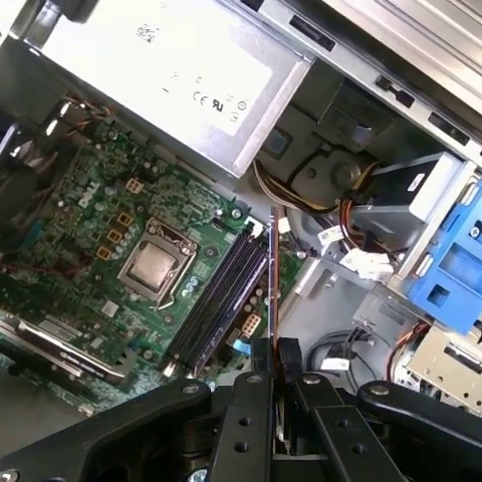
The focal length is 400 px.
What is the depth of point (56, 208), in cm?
36.0
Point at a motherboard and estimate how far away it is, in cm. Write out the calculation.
Position in the image: (133, 290)
Endpoints: (52, 388), (184, 169)
Span in the image = √((184 - 52)² + (388 - 169)²) = 256 px
Actual span ≈ 24.1 cm
Depth = focal length × actual span / span in the image = 400 × 24.1 / 256 = 37.7 cm
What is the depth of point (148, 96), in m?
0.219
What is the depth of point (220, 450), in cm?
8.0
